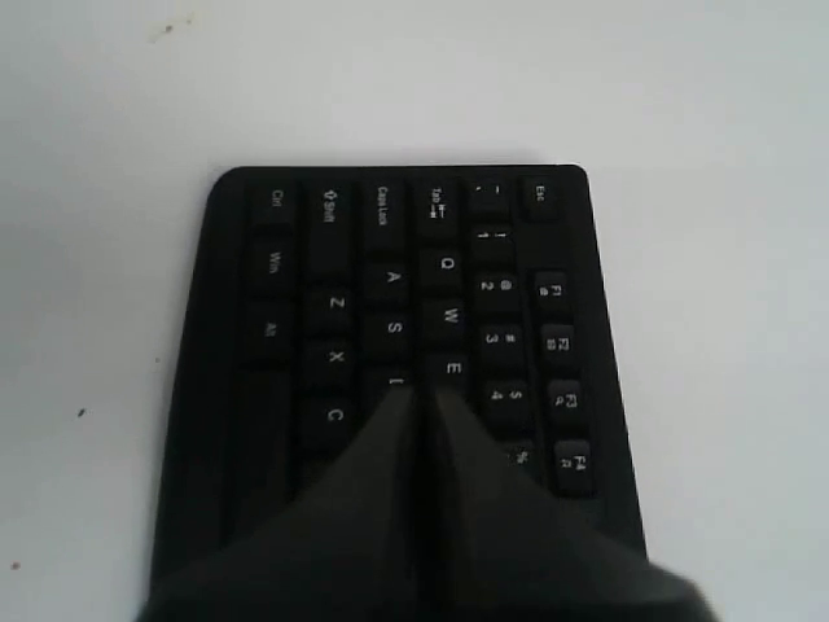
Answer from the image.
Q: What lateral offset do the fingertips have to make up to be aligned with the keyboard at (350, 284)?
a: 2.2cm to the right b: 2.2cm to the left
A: b
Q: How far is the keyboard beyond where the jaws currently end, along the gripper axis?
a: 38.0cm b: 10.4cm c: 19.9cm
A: b
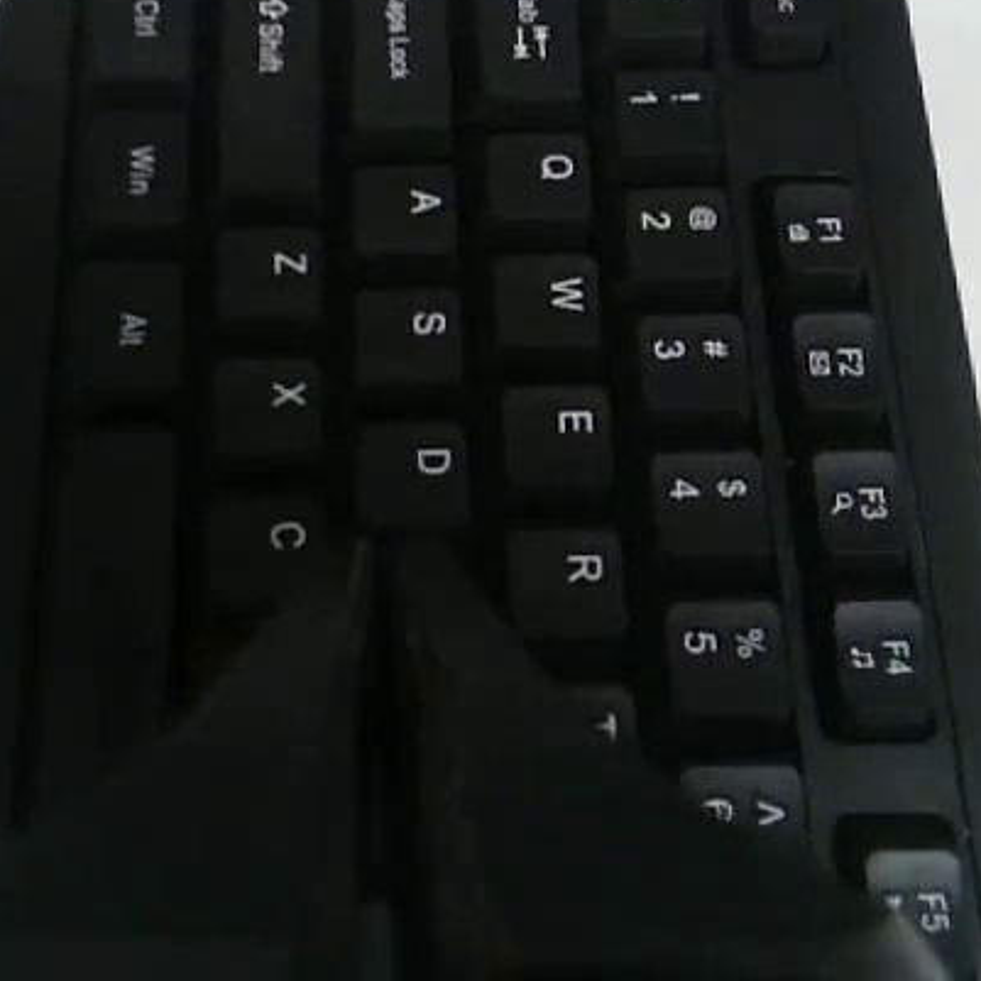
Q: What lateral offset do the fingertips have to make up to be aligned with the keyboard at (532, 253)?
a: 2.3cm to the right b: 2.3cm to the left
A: a
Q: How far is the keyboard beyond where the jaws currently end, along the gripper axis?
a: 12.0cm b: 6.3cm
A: b
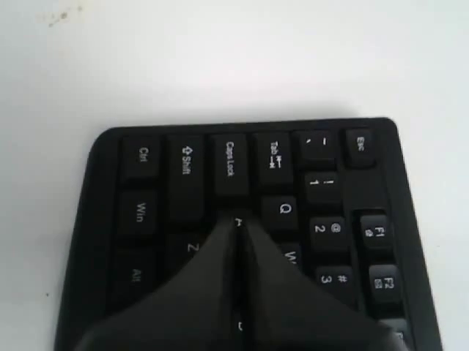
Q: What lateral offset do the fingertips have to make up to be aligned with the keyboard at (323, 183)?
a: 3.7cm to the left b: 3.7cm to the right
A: b
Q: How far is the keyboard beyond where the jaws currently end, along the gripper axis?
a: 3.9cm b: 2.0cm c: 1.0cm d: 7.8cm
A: a
